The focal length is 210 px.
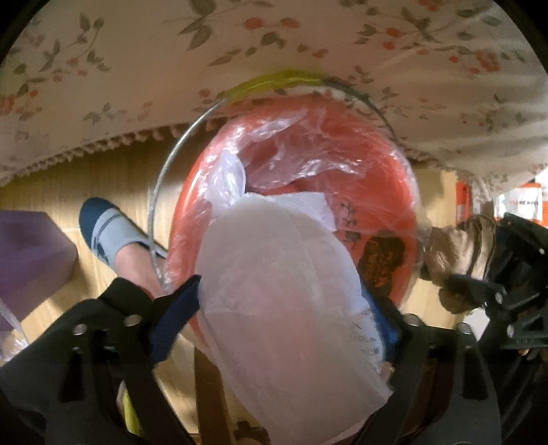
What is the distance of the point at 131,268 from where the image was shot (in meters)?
0.291

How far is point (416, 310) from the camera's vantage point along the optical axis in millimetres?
682

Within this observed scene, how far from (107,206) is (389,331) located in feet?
1.529

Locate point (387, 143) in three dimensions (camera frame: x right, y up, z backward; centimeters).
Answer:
(13.4, 9.3, -20.4)

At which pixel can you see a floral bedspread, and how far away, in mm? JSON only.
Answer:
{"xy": [137, 68], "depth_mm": 88}

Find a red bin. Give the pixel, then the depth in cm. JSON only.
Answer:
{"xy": [384, 192], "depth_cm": 25.3}

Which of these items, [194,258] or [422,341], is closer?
[422,341]

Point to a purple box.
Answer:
[27, 253]

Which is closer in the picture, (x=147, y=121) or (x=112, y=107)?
(x=112, y=107)

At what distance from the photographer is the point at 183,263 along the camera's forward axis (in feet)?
0.508

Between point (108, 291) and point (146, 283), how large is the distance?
0.070m

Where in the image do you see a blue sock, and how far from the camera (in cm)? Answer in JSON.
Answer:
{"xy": [106, 229], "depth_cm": 30.5}

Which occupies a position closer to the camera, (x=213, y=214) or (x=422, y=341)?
(x=422, y=341)

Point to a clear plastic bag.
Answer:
(284, 308)

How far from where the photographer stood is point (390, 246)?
0.883 feet

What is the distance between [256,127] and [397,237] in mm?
231

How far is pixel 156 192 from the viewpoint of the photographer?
0.136 m

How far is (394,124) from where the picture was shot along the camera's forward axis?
0.693ft

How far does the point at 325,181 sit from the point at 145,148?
369 mm

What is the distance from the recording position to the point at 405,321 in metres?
0.066

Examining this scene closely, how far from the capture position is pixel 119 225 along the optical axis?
320 mm

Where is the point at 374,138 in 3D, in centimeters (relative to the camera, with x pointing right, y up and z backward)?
(11.5, 9.6, -20.3)
